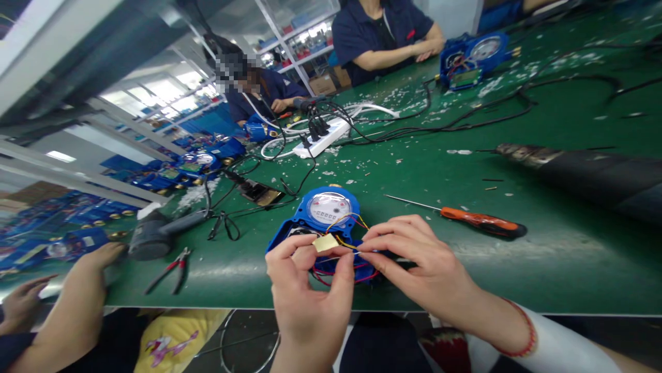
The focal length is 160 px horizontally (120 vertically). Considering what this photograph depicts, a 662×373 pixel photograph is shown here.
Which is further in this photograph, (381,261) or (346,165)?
(346,165)

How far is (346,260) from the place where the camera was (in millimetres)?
157

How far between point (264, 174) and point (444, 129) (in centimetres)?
53.7

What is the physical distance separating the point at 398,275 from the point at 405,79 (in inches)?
38.67

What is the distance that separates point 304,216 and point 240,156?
0.759 meters

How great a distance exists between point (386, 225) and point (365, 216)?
0.422 ft

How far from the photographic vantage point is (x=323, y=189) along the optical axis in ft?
0.773

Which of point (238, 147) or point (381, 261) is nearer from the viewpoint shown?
point (381, 261)

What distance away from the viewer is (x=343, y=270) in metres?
0.151

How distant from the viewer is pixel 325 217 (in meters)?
0.232

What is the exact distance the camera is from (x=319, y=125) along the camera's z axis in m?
0.521

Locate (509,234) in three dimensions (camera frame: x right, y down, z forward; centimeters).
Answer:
(20.1, 7.1, 19.0)

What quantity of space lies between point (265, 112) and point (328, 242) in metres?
1.244

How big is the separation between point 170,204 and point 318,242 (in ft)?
2.980

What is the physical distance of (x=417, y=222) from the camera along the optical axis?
17.2cm

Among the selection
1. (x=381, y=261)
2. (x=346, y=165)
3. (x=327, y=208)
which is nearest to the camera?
(x=381, y=261)

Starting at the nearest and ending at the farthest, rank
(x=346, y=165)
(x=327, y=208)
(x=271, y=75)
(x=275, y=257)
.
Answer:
(x=275, y=257) → (x=327, y=208) → (x=346, y=165) → (x=271, y=75)

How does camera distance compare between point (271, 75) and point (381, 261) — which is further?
point (271, 75)

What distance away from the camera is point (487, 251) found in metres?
0.197

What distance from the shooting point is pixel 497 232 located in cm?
19.7

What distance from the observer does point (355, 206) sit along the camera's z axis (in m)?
0.233

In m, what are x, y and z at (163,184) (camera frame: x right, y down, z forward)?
(-0.733, -0.019, 0.708)

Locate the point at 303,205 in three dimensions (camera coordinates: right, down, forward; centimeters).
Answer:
(-4.1, 3.0, 22.2)
